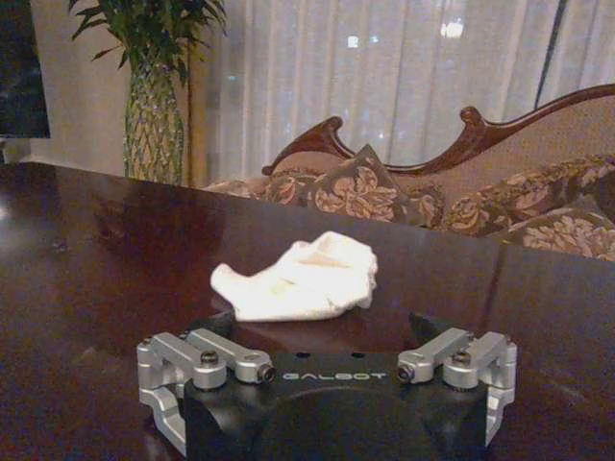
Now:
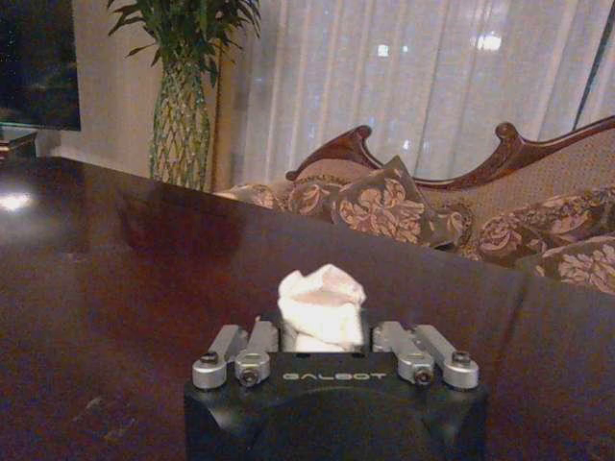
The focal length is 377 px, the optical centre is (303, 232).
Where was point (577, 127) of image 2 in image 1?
[537, 106]
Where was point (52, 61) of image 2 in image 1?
[14, 68]
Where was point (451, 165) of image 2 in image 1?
[421, 151]
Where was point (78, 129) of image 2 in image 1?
[47, 136]
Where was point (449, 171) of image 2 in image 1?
[419, 157]
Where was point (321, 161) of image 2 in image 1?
[295, 154]
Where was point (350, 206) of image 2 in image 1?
[325, 196]
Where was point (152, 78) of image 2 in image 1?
[120, 80]
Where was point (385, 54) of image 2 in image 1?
[355, 45]
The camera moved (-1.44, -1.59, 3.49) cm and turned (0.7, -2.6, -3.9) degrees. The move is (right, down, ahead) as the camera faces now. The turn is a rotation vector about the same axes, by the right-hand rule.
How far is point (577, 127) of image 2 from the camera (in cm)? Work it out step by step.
Same point in image 1: (537, 106)
Lens distortion: small
Corrected for the turn = (537, 106) rotated by (-0.7, 2.6, 3.9) degrees = (569, 125)
Parallax in x = 569 - 577 = -8 px, too small to triangulate
Estimated depth ≈ 181.3 cm
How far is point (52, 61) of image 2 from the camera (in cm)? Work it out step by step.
Same point in image 1: (14, 68)
Lens distortion: small
Corrected for the turn = (14, 68) rotated by (-0.7, 2.6, 3.9) degrees = (53, 61)
Parallax in x = 53 - 52 = 1 px, too small to triangulate
Estimated depth ≈ 191.6 cm
